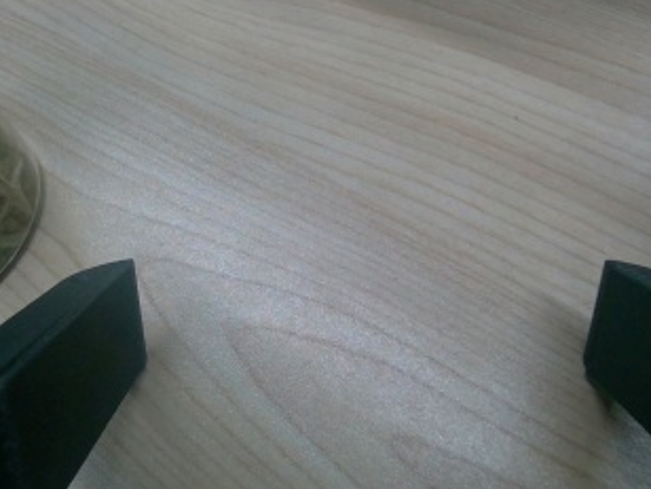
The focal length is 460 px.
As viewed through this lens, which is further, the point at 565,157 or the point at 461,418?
the point at 565,157

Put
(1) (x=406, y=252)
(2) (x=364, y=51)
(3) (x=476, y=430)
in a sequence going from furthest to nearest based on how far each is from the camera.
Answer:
(2) (x=364, y=51) → (1) (x=406, y=252) → (3) (x=476, y=430)

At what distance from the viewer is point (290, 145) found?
14.5 centimetres

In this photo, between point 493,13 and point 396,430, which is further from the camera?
point 493,13

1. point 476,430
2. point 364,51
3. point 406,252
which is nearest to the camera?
point 476,430

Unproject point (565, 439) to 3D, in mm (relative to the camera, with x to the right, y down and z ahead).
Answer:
(54, 43, 102)

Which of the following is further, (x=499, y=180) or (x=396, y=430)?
(x=499, y=180)

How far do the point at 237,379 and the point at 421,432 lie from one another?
0.147 ft

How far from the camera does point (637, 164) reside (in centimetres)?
13.6

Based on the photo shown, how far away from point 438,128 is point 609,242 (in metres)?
0.059

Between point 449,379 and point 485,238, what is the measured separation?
0.135ft

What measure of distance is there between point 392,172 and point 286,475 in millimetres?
87

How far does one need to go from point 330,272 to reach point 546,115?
0.088m

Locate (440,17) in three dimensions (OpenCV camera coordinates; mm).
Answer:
(43, -84, 170)

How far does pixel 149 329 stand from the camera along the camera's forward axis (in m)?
0.119

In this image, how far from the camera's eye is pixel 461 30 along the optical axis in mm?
166

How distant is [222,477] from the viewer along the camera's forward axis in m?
0.102

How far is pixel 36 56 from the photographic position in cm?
16.9

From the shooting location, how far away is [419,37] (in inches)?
6.53

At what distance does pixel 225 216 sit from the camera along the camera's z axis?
0.437 feet

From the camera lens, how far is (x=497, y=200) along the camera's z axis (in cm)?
13.3

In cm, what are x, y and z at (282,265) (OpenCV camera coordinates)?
(-1.2, 0.6, 12.5)

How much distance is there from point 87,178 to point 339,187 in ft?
0.255
